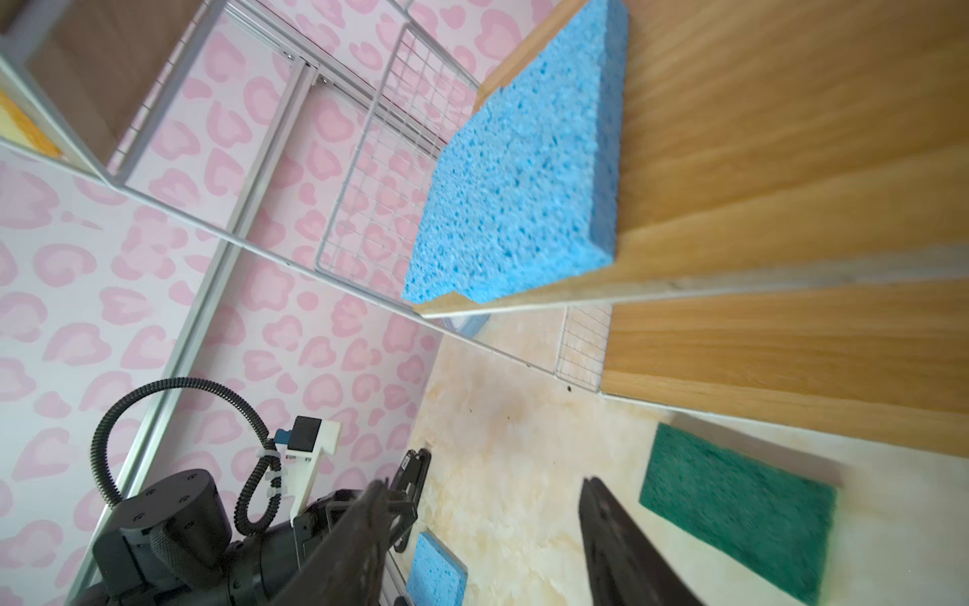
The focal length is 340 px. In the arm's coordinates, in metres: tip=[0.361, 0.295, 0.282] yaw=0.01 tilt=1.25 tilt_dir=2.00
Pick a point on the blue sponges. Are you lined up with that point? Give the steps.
Blue sponges: pixel (519, 173)
Where the gripper would land if lowered straight down: (774, 527)
Offset right in the image ≈ 0.016 m (as if seen from straight overhead; perspective puts the point's pixel left of the landing spot)
Offset up in the image ≈ 0.122 m
Image right, in the arm's axes = (cos(yaw), sin(yaw)) = (cos(0.01), sin(0.01)) = (1.000, 0.010)
Image up, in the arm's axes = (-sin(yaw), cos(yaw)) = (-0.010, 1.000)
Move = offset right × image right + offset up × image up = 0.016 × (1.000, 0.010) + 0.122 × (-0.010, 1.000) = (0.015, 0.122) m
Target = tip + move = (0.361, 0.295) + (0.015, 0.122) = (0.376, 0.417) m
Length of the move = √(0.015² + 0.122²) = 0.123 m
Lined up (within 0.02 m)? 0.123 ≥ 0.02, so no
